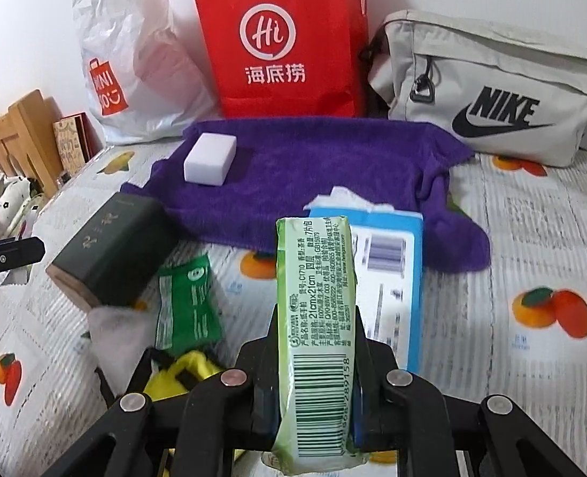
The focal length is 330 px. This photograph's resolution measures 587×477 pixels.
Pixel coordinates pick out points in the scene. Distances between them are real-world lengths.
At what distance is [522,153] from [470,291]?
246mm

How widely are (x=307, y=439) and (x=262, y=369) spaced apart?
0.023m

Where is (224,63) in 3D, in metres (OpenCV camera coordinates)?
(-0.111, -0.267, 0.448)

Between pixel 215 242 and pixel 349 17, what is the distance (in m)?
0.322

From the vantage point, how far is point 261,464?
0.179m

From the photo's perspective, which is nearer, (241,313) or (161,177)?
(241,313)

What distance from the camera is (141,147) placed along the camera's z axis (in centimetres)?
53.3

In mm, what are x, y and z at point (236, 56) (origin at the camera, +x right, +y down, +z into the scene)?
(-89, -269, 433)

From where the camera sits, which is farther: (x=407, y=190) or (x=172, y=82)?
(x=172, y=82)

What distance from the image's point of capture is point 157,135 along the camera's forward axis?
509 mm

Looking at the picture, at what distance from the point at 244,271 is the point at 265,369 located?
0.221m

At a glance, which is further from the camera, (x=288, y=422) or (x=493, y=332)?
(x=493, y=332)

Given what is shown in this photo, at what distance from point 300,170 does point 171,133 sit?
0.261 metres

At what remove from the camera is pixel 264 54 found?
0.415 meters

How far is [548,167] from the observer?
0.357 meters

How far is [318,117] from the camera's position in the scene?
425mm

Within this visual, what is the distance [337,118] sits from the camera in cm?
41.7

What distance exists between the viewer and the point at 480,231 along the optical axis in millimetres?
267

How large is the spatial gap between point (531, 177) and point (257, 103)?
41.0cm

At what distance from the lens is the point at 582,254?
245 millimetres

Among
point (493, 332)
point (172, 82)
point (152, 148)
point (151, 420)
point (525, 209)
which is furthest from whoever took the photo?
point (152, 148)

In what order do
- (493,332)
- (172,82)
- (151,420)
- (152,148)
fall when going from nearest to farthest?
(151,420) → (493,332) → (172,82) → (152,148)

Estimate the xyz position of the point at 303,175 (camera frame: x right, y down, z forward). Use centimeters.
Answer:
(1.1, -7.4, 38.6)
